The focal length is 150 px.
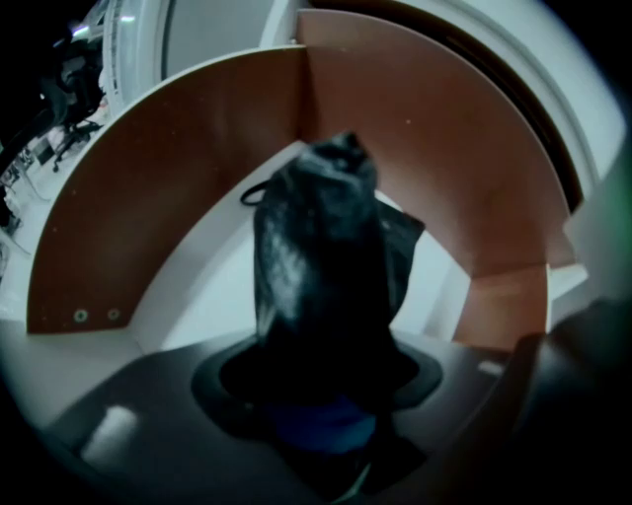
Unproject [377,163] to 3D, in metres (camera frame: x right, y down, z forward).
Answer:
(0.057, -0.085, 0.122)

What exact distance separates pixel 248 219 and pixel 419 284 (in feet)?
0.53

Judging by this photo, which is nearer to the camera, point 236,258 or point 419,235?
point 236,258

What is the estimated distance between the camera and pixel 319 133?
0.407 ft

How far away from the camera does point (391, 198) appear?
0.14m

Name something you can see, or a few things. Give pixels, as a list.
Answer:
- umbrella (316, 266)

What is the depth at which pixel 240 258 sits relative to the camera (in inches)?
4.21

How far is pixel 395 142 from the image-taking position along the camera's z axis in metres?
0.09

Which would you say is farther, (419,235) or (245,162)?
(419,235)

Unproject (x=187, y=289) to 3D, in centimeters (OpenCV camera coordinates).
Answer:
(-10.3, 2.9, 9.4)

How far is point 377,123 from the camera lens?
0.09 m

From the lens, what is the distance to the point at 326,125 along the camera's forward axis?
0.372 ft

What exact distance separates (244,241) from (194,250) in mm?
45

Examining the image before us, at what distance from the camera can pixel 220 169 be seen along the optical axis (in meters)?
0.10

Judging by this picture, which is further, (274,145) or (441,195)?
(274,145)

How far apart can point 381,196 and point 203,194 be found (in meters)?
0.16

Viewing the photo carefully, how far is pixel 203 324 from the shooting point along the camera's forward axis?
0.297ft

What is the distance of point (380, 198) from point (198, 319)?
192 mm
